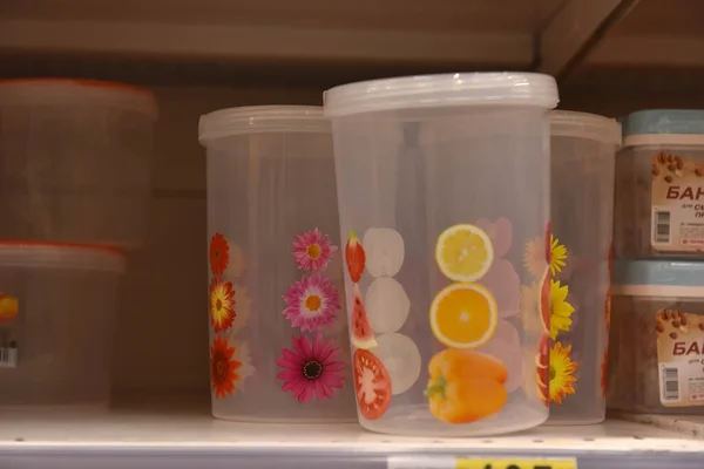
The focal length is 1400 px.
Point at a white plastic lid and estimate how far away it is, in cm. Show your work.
Pixel: (442, 93)
Edges: (323, 97), (555, 86)
Size in the image = √((555 − 323)² + (97 − 86)²) = 232 px
True size ≈ 12.9 cm
Distance = focal length × true size / size in the image = 1400 × 12.9 / 232 = 77.8 cm
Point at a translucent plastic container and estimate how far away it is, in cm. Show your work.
Pixel: (445, 249)
Edges: (438, 76), (459, 435)
Size in the image = √((459 − 438)² + (435 − 76)²) = 360 px
True size ≈ 20.1 cm
Distance = focal length × true size / size in the image = 1400 × 20.1 / 360 = 78.2 cm
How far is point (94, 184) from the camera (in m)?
0.97
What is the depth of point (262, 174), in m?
0.87
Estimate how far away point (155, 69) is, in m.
1.09
